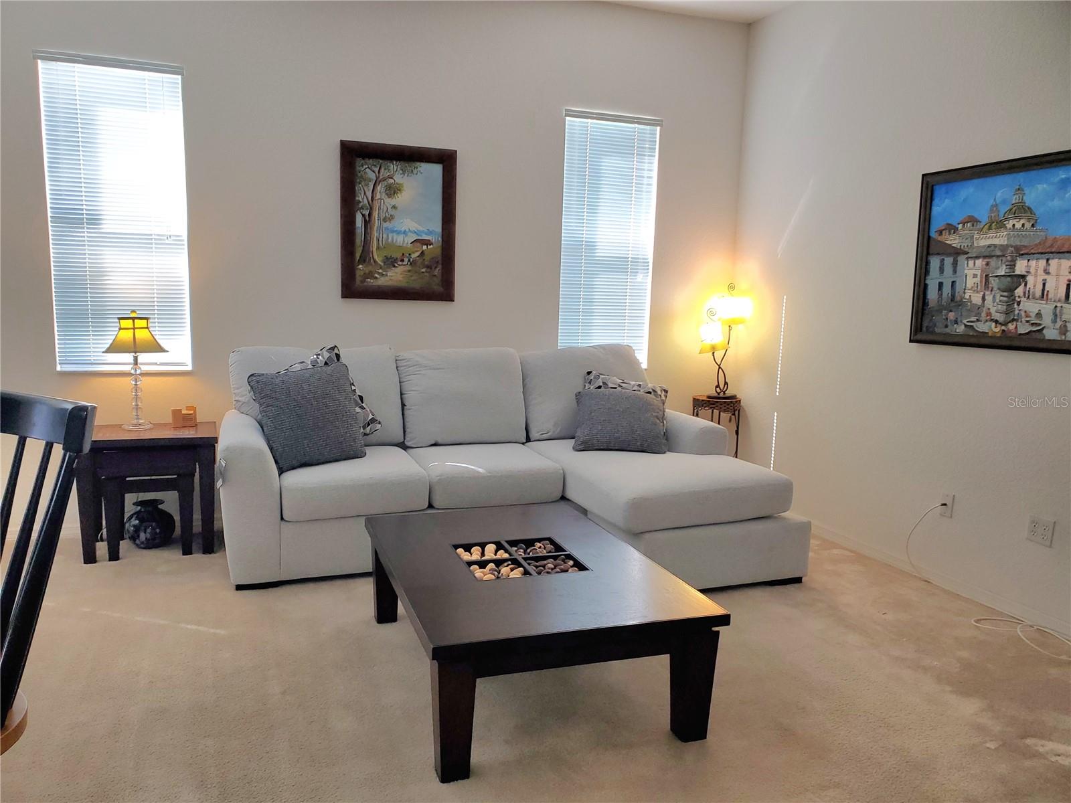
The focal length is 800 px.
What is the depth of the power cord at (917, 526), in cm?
377.7
